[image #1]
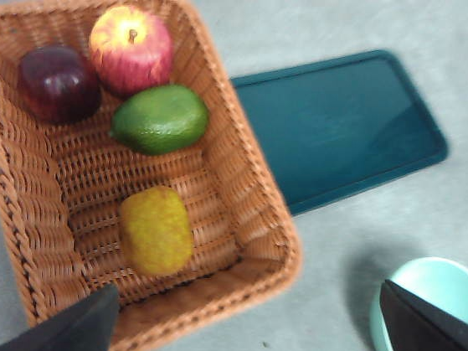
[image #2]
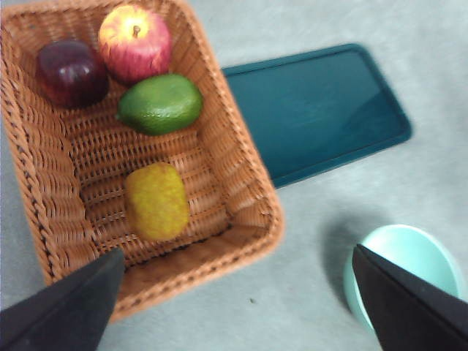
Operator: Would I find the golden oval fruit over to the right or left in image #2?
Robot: left
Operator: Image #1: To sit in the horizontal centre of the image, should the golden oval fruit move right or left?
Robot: right
